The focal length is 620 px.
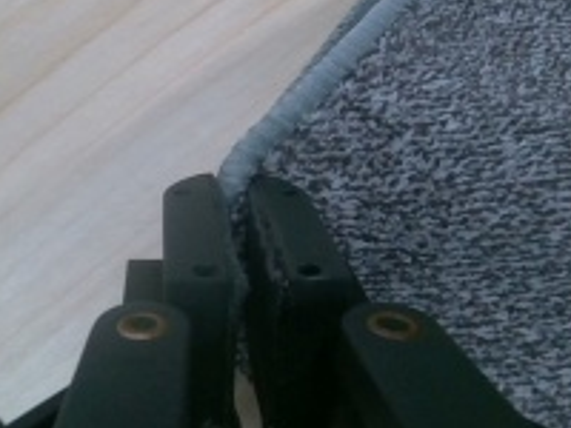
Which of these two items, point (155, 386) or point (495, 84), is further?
point (495, 84)

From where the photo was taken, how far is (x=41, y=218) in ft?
0.435

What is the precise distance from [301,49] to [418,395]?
11.5cm

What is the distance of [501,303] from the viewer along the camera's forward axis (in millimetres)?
127

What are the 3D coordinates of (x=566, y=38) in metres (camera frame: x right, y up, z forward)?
(0.069, 0.045, 0.170)

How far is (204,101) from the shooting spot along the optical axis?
5.97 inches

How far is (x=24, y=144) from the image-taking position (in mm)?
136

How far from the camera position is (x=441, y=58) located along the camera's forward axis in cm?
15.2

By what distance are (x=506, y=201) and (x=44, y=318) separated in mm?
99

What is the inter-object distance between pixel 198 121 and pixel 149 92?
0.046 ft

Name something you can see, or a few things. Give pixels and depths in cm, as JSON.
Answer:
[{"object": "cloth", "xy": [535, 161], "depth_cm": 14.3}]

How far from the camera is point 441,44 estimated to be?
155mm

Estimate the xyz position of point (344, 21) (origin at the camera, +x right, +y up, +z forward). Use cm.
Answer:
(1.5, 5.1, 16.7)

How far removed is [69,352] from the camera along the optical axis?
0.126 m

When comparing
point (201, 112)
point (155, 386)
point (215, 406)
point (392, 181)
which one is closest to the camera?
point (155, 386)

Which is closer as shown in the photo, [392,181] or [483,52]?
[392,181]

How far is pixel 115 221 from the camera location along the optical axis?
13.7 cm

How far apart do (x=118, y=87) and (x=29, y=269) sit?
0.049 m
